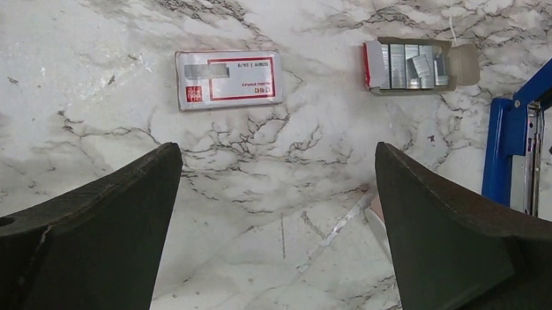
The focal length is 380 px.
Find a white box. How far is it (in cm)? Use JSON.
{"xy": [225, 78], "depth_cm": 24.9}
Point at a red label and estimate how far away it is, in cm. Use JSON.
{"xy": [194, 98], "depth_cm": 24.3}
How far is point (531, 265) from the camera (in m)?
0.053
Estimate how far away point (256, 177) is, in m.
0.268
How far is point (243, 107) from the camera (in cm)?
26.7
